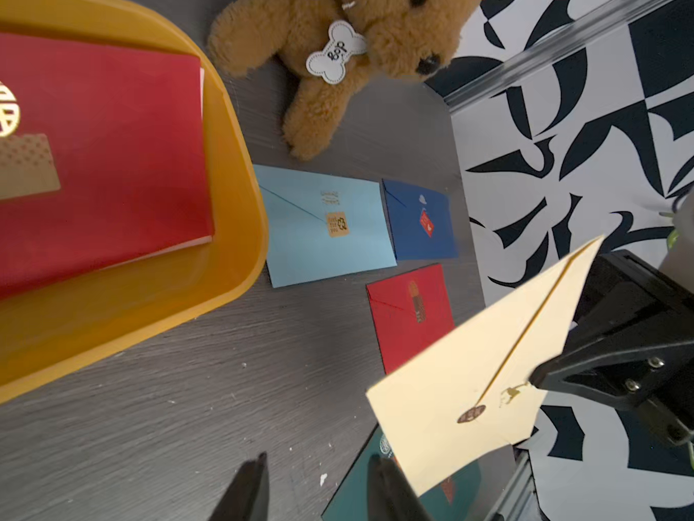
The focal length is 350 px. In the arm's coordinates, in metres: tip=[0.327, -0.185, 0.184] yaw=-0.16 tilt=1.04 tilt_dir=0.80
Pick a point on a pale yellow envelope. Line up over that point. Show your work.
Pale yellow envelope: pixel (473, 371)
Where the gripper would land: (115, 442)
Gap right in the picture ≈ 0.095 m
Gap up in the picture ≈ 0.035 m
Picture right, in the arm's axes = (cos(yaw), sin(yaw)) = (cos(-0.16), sin(-0.16)) = (0.987, -0.159)
Picture up, in the arm's axes = (-sin(yaw), cos(yaw)) = (0.159, 0.987)
Move = gap right × picture right + gap up × picture up = 0.095 × (0.987, -0.159) + 0.035 × (0.159, 0.987) = (0.099, 0.019) m
Target = tip + move = (0.327, -0.185) + (0.099, 0.019) = (0.426, -0.166) m
Distance to move = √(0.099² + 0.019²) = 0.101 m
Already lined up (within 0.02 m)? 0.101 ≥ 0.02, so no
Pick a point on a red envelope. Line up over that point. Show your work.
Red envelope: pixel (407, 300)
Where the gripper would land: (115, 442)
Gap right in the picture ≈ 0.349 m
Gap up in the picture ≈ 0.153 m
Picture right, in the arm's axes = (cos(yaw), sin(yaw)) = (cos(-0.16), sin(-0.16)) = (0.987, -0.159)
Picture up, in the arm's axes = (-sin(yaw), cos(yaw)) = (0.159, 0.987)
Move = gap right × picture right + gap up × picture up = 0.349 × (0.987, -0.159) + 0.153 × (0.159, 0.987) = (0.369, 0.096) m
Target = tip + move = (0.327, -0.185) + (0.369, 0.096) = (0.696, -0.089) m
Distance to move = √(0.369² + 0.096²) = 0.381 m
Already lined up (within 0.02 m)? 0.381 ≥ 0.02, so no
